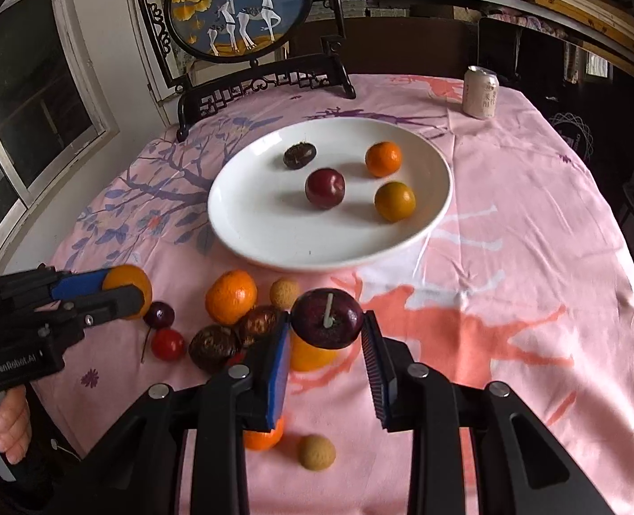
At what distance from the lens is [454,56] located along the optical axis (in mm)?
788

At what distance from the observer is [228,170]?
30.8 cm

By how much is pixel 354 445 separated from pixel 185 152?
52.9 centimetres

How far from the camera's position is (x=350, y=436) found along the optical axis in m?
0.151

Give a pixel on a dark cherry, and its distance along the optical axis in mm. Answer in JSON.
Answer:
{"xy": [328, 324], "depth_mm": 108}

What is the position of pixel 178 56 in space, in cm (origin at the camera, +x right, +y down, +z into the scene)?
(-82.8, -115.9, 113.2)

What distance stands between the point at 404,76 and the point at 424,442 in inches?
28.56

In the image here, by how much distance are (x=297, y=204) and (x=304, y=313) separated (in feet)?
0.628

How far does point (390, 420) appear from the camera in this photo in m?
0.067

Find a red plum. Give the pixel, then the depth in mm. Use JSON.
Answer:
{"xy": [325, 187], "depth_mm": 250}

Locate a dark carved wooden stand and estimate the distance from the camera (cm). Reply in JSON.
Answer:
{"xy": [266, 86], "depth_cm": 51.4}

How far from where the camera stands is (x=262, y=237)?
0.858ft

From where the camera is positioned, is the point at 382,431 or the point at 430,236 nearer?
the point at 382,431

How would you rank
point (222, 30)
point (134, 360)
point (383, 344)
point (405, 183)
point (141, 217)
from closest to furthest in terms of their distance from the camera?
point (383, 344) → point (134, 360) → point (405, 183) → point (141, 217) → point (222, 30)

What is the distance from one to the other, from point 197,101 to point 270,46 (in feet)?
0.669

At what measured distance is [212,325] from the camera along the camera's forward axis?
0.201 metres

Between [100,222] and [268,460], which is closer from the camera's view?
[268,460]

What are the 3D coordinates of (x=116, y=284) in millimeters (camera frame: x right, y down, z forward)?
(-124, 18, 137)

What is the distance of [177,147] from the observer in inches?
19.28

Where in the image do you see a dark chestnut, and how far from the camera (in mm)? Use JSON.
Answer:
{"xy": [299, 156], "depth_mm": 312}

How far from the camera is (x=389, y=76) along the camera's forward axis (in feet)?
1.855
